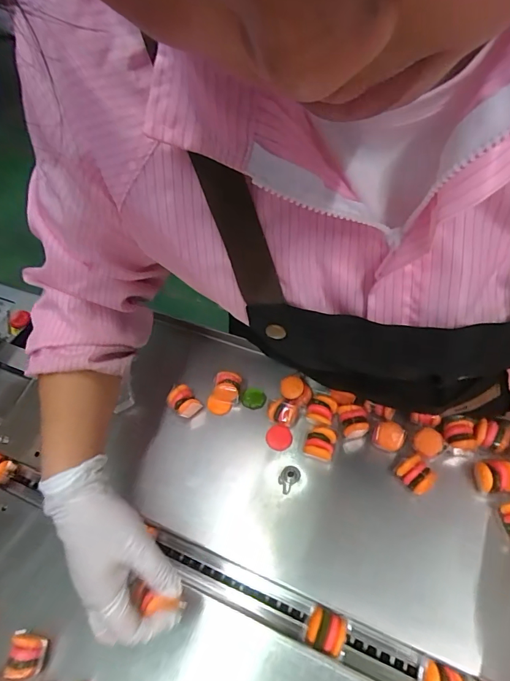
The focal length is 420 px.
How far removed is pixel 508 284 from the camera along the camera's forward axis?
0.819 feet

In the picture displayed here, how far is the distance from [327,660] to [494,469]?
23.3cm

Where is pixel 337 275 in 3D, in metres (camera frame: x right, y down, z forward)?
(0.054, -0.043, 0.277)

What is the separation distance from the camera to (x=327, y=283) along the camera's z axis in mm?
282

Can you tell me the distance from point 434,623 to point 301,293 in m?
0.329

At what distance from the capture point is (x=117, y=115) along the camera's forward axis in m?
0.236

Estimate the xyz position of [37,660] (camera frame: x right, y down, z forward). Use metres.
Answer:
(-0.197, 0.289, 0.382)

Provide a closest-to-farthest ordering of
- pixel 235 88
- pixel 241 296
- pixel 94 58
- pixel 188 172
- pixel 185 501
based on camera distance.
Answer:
pixel 235 88
pixel 94 58
pixel 188 172
pixel 241 296
pixel 185 501

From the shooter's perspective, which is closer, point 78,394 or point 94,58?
point 94,58

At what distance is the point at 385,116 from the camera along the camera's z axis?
0.217 m

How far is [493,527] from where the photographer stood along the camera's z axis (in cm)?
41.1

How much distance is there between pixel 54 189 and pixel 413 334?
0.280 meters

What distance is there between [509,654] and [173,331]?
49.8 centimetres

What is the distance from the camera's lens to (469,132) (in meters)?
0.181

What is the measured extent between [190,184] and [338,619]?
0.385 m

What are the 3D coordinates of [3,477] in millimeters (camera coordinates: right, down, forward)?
(-298, 161, 500)

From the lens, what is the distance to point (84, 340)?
38.5 cm

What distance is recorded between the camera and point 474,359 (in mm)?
274

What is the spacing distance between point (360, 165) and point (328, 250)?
53 millimetres

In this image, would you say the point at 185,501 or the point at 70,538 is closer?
the point at 70,538

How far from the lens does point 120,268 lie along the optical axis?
37.2 centimetres

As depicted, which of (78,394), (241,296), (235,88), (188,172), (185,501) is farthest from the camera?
(185,501)

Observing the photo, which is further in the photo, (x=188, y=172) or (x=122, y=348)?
(x=122, y=348)
